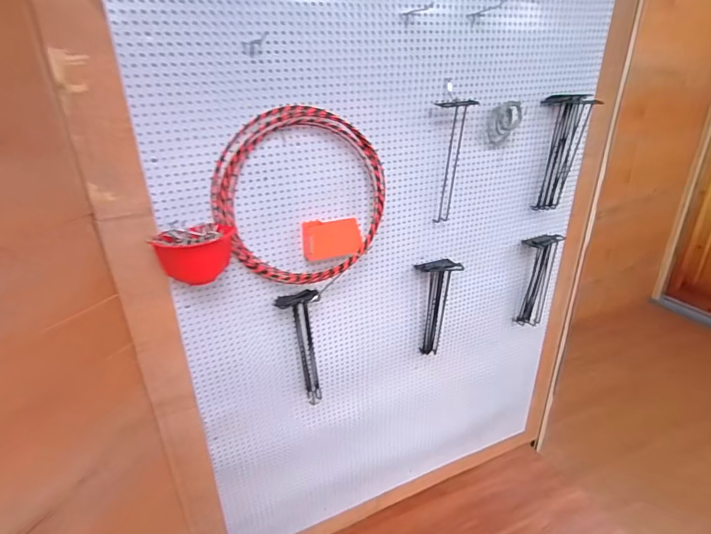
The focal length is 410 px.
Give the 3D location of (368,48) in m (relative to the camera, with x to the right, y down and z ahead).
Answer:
(0.025, -0.460, 0.874)

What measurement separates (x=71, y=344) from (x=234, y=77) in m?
0.598

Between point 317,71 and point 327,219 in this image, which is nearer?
point 317,71

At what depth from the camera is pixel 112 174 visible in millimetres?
755

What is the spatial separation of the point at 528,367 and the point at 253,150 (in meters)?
1.284

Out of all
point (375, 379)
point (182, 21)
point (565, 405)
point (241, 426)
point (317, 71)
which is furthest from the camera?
point (565, 405)

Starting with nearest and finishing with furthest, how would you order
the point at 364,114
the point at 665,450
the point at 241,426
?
the point at 364,114 < the point at 241,426 < the point at 665,450

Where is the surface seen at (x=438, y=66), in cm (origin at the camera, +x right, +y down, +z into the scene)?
(18.8, -45.7, 95.7)

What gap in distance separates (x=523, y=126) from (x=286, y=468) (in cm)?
119.6

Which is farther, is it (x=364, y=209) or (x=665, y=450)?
(x=665, y=450)

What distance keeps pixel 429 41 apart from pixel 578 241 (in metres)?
0.879

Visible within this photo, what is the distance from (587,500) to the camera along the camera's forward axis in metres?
1.523

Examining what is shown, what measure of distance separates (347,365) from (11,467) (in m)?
0.770

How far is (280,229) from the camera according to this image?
36.88 inches

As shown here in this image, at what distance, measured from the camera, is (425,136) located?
1018 mm

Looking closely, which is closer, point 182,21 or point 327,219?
point 182,21

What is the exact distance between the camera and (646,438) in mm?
2092

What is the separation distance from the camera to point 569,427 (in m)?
2.165

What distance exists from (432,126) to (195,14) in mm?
565

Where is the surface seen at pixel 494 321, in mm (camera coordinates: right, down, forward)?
(457, 179, 1397)

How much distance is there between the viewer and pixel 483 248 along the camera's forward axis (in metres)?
1.244

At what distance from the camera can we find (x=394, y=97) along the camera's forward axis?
0.949 metres

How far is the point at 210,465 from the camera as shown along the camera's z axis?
3.520 ft
